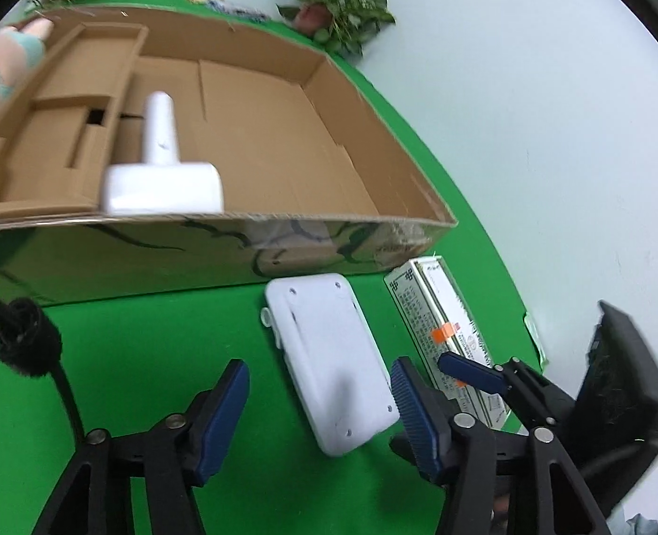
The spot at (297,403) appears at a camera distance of 151 mm.
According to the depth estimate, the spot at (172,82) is 231 mm from the camera.
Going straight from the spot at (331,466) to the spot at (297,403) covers 44 mm.
